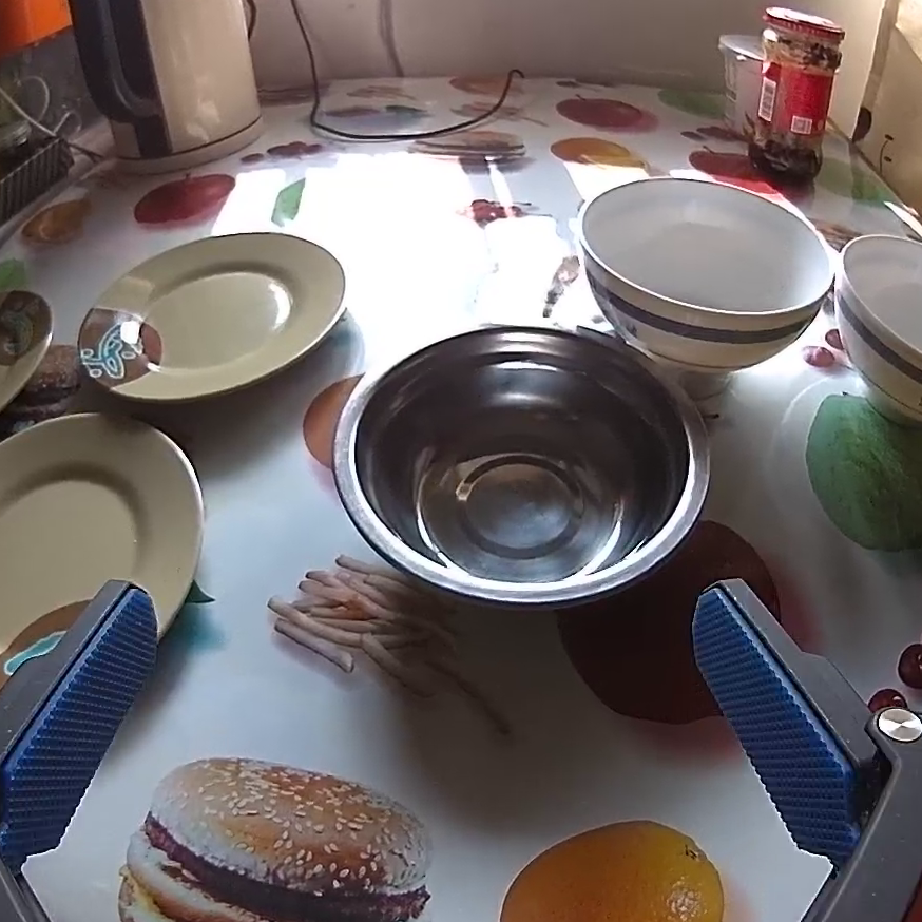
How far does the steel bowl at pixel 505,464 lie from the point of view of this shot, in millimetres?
~256 mm
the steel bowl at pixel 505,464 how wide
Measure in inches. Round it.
~5 in
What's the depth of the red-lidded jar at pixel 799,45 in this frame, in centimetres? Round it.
~37 cm
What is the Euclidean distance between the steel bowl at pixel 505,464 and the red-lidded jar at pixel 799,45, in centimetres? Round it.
~39 cm
